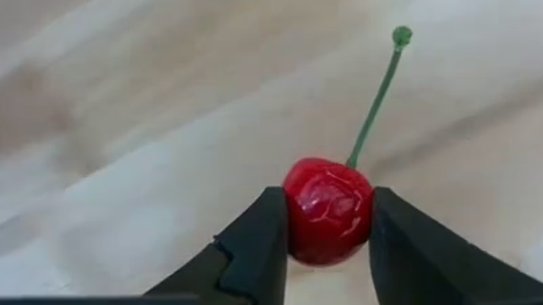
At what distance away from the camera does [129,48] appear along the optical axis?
4.90 inches

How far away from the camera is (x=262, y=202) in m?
0.096

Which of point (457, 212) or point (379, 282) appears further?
point (457, 212)

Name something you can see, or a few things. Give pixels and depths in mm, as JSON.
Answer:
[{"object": "red cherry", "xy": [325, 209], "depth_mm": 99}, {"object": "bare worktop", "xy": [119, 86], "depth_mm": 128}]

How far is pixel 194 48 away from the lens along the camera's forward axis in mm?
124

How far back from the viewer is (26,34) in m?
0.125

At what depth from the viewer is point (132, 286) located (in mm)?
151

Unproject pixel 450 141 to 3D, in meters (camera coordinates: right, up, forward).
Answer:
(0.053, 0.003, 0.128)

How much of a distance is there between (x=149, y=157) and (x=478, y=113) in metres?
0.099

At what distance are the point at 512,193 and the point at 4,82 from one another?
6.17 inches

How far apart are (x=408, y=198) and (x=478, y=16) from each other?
0.056 metres

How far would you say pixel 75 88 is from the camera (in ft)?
0.424

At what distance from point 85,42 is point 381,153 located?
0.301 ft

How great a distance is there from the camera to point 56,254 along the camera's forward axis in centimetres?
14.9

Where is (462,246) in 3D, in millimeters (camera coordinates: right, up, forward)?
(33, -16, 75)

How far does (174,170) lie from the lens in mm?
136
